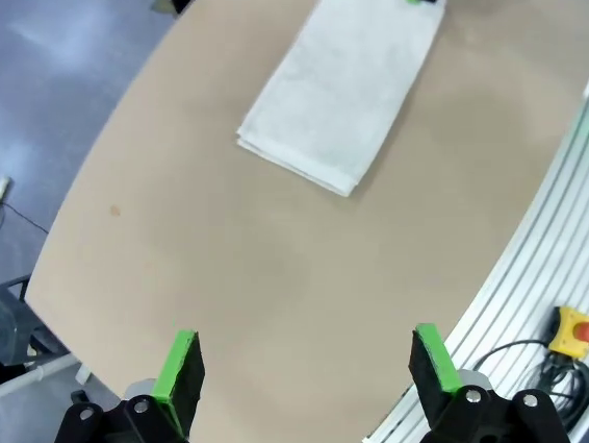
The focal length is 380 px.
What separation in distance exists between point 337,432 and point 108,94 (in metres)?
1.650

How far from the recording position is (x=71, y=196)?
550mm

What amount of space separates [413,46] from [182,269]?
1.505ft

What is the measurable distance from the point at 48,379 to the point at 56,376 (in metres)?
0.081

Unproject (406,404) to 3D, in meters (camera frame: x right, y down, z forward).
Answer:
(0.200, 0.329, 0.604)

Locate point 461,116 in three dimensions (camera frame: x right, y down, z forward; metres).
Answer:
(0.229, -0.147, 0.473)

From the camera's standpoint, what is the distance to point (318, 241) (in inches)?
19.49

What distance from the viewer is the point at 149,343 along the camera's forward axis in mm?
524

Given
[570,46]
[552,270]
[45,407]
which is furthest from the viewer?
[45,407]

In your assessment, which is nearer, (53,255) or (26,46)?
(53,255)

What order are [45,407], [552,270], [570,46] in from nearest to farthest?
[570,46] → [552,270] → [45,407]

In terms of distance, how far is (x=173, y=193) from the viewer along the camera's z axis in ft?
1.719

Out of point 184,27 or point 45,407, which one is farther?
point 45,407

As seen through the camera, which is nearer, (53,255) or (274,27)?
(274,27)

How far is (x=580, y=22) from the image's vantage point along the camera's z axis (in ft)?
1.457

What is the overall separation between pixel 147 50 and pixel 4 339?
4.512 feet

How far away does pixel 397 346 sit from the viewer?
0.477m

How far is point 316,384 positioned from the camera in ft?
1.604

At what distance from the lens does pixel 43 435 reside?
5.124 ft

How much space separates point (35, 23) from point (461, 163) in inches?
93.87

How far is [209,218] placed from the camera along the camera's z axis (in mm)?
516

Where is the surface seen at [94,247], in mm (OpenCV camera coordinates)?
(-318, 39, 541)

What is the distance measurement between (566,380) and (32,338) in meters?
2.037
